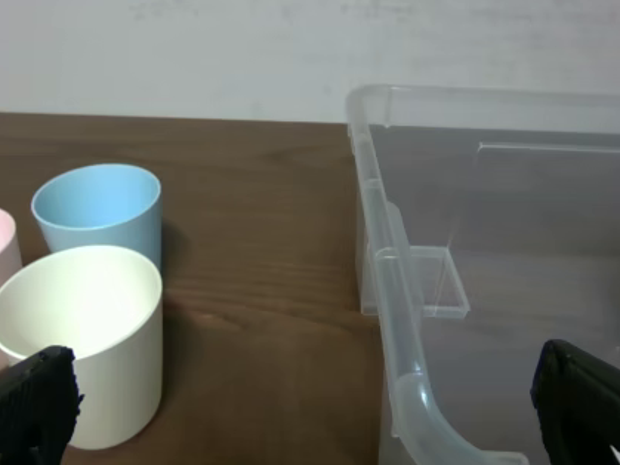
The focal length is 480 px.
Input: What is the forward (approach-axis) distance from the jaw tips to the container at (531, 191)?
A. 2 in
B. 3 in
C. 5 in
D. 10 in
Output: D
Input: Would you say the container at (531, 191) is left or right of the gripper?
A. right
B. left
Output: A
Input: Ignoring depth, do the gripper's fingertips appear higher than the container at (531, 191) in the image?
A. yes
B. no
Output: B
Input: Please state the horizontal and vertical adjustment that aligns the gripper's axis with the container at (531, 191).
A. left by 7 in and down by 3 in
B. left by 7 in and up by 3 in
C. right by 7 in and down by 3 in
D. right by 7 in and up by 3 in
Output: C
